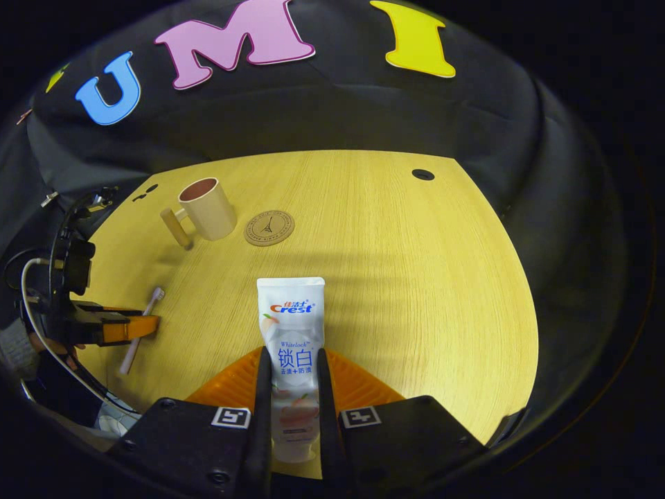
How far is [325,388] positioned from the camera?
0.091m

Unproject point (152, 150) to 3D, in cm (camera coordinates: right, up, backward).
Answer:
(-57.4, 39.0, -48.7)

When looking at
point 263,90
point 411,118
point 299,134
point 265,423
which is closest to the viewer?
point 265,423

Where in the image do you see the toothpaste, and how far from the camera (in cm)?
(291,326), 12.9 cm

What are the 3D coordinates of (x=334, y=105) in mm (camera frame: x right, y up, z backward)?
(26, 401, -444)

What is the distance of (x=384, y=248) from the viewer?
0.342 metres

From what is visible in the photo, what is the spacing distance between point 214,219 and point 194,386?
0.305m

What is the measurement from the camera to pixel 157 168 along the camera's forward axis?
0.560 metres

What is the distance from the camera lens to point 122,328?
16.7cm

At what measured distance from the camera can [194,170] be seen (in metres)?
0.594

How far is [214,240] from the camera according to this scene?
1.217ft

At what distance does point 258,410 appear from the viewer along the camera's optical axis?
6.8cm

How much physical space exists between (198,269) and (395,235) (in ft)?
1.111

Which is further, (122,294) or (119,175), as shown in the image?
(119,175)

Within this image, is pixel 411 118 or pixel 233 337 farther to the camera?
pixel 411 118

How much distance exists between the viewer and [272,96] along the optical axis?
411 mm

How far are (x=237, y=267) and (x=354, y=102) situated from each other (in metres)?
0.502

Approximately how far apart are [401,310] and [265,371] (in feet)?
0.674
